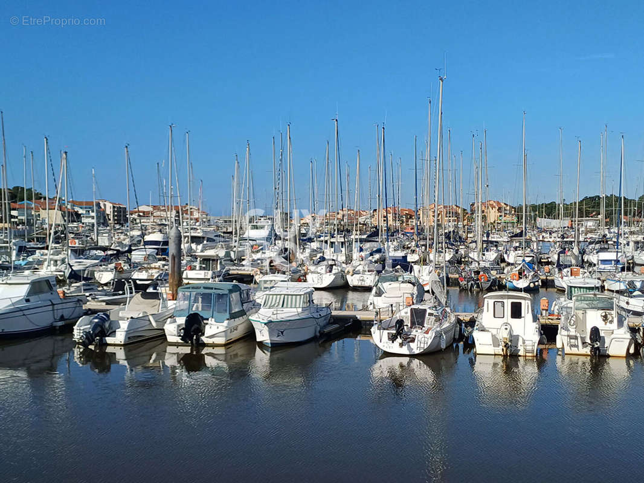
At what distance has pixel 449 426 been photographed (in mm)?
16703

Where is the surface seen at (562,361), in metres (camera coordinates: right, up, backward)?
(8.84, -4.42, -22.70)

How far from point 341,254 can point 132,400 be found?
36317 millimetres

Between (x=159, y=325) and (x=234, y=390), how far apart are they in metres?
8.33

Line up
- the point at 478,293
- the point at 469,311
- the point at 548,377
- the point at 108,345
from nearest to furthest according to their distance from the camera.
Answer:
the point at 548,377
the point at 108,345
the point at 469,311
the point at 478,293

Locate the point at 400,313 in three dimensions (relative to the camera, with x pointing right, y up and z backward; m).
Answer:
(3.23, -2.96, -25.38)

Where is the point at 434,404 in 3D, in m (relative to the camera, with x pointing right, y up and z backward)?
(3.38, -4.90, -18.56)

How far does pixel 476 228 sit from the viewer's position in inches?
2186

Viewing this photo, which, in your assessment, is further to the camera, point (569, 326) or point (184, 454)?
point (569, 326)

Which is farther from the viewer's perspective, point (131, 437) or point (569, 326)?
point (569, 326)

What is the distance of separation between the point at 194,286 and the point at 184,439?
11370 millimetres

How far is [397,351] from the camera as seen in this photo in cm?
2367

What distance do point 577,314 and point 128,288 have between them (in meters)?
26.7

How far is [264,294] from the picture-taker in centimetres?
2766

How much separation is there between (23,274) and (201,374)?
15.2 meters

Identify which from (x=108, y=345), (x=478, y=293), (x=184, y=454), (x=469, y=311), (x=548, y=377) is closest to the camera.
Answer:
(x=184, y=454)

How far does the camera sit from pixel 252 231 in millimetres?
71688

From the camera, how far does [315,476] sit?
45.0 feet

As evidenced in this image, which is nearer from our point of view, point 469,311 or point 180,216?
point 469,311

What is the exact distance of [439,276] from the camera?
38969 millimetres

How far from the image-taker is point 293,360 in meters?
23.8

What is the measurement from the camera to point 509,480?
528 inches

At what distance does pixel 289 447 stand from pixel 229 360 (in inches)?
345
